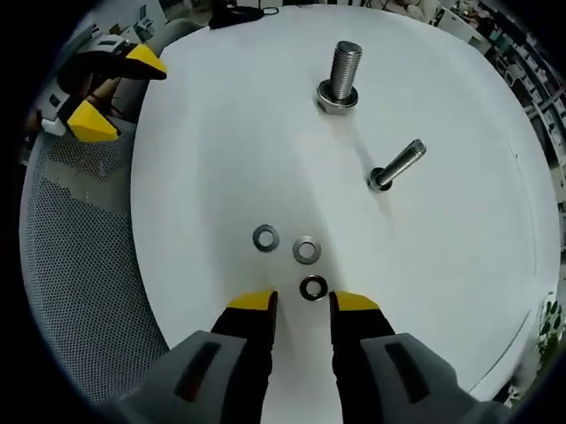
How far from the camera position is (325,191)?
0.136 meters

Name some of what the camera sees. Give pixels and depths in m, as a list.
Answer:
- white worktop [212,159]: 0.144 m
- thick threaded stud [343,75]: 0.106 m
- slimmer stud [397,165]: 0.100 m

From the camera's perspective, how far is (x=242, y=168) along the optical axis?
0.462 ft

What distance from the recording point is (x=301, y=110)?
15.0 centimetres

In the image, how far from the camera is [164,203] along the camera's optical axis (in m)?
0.138

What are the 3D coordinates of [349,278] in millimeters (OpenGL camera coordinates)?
(40, -49, -123)

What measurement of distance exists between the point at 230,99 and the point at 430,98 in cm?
23.7

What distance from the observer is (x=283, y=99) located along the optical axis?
153mm

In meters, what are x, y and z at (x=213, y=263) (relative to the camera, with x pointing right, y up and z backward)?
(-0.061, -0.040, -0.128)

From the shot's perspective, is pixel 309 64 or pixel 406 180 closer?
pixel 406 180

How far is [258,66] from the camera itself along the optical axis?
0.166 metres

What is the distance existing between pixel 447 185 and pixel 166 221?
261 millimetres

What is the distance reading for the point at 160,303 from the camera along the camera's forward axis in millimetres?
121

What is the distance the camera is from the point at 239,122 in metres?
0.150

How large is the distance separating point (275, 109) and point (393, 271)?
0.168 m

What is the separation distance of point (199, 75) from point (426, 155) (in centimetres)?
27.9

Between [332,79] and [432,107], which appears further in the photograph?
[432,107]

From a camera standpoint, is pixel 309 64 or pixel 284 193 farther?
pixel 309 64
